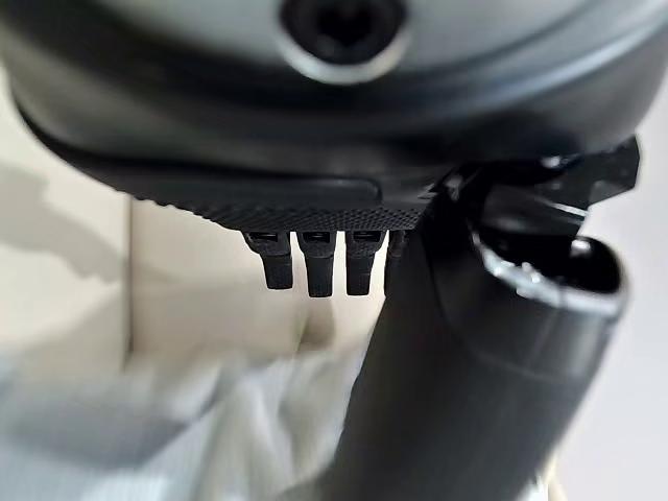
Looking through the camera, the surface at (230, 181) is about 6.2 cm away.
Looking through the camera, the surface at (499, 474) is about 6.7 cm away.
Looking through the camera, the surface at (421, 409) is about 6.9 cm away.
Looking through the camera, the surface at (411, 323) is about 6.8 cm away.
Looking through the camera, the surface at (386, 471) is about 7.7 cm away.
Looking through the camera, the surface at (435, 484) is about 7.2 cm away.
